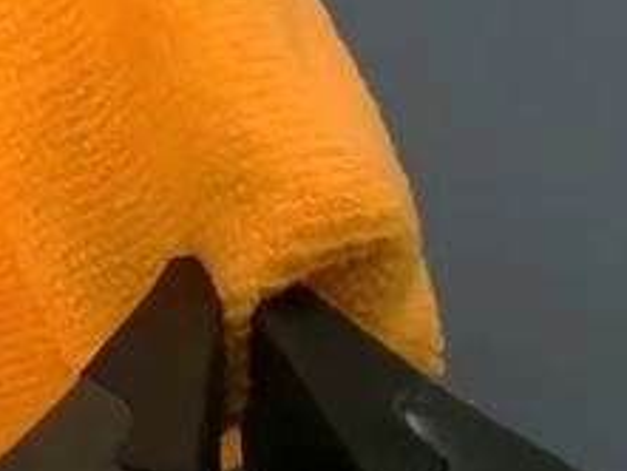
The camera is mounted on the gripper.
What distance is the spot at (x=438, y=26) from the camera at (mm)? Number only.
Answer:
168
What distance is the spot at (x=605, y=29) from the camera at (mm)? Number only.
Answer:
180
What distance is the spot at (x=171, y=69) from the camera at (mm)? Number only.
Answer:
106
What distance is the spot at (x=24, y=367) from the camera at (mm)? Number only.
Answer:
120
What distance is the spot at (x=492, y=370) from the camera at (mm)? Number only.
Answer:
150
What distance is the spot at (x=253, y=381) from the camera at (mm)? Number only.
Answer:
91
